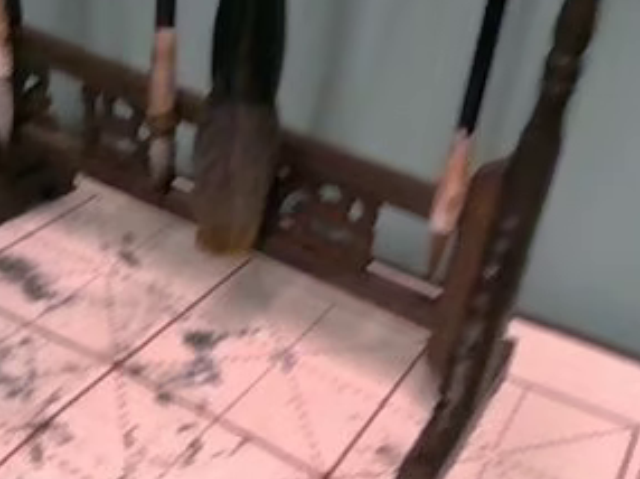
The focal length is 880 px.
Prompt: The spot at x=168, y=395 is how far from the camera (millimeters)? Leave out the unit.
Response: 373

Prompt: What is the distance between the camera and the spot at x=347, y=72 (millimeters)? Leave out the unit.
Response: 437

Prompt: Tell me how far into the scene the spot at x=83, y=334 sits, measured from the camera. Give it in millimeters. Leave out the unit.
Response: 397

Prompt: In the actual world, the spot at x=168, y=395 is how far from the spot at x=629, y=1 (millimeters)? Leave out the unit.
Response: 253

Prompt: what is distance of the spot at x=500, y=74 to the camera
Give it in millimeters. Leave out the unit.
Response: 398

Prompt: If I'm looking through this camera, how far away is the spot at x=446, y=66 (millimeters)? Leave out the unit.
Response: 412

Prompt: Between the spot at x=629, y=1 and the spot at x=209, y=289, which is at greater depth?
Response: spot at x=209, y=289

